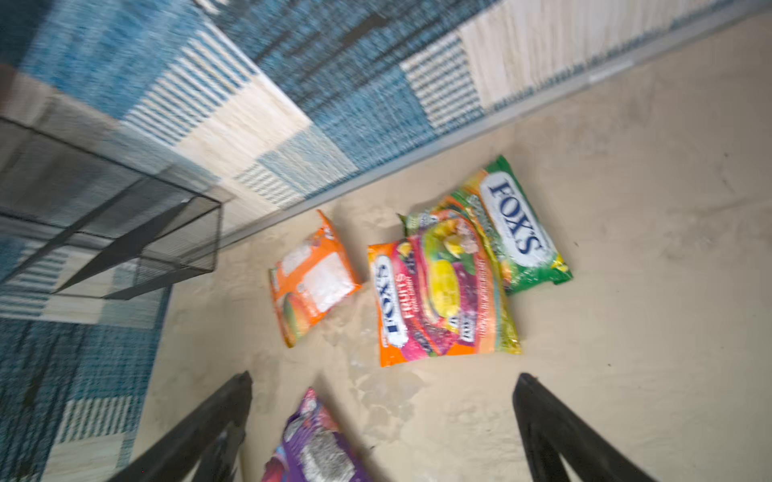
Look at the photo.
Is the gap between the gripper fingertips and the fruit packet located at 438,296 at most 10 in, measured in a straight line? Yep
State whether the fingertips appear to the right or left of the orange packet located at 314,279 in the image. Right
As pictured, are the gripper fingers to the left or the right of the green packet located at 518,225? Left
